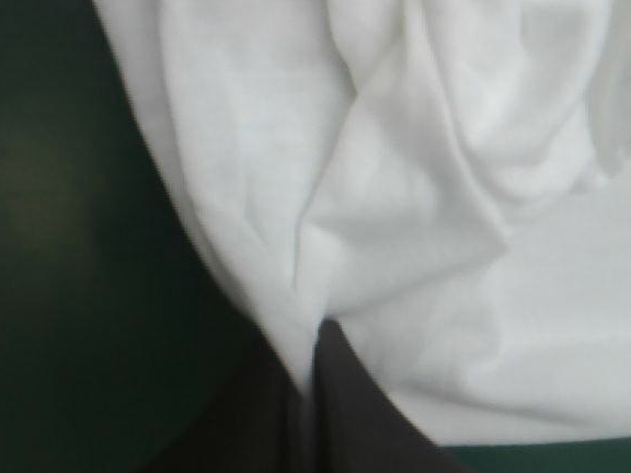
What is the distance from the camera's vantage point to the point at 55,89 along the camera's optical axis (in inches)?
4.57

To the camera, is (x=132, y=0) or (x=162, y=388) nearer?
(x=132, y=0)

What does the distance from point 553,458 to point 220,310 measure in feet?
0.336

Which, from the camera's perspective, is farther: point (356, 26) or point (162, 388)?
point (162, 388)

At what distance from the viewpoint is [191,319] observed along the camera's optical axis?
139 millimetres

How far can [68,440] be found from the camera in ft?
0.497

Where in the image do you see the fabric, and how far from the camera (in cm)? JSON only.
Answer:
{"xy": [413, 200], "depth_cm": 11.7}

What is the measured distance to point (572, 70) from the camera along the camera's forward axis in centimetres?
11.0

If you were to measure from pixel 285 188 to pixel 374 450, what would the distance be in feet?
0.206

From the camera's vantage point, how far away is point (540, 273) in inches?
5.26

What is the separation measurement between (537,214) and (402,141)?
37mm

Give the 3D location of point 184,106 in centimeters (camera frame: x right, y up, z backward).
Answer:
(-2.7, 2.7, -11.0)

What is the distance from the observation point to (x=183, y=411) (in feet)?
0.491

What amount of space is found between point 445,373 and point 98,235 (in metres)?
0.089

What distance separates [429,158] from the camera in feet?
0.373

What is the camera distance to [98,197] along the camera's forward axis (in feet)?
0.414

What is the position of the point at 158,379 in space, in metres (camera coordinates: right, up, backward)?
(-0.042, -0.038, -0.146)
